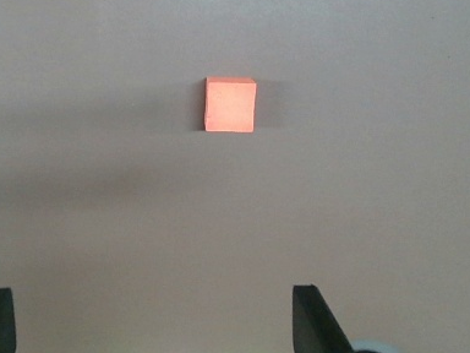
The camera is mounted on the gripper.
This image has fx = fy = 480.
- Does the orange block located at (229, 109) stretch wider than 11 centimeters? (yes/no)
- No
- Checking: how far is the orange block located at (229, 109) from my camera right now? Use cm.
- 59.3 centimeters
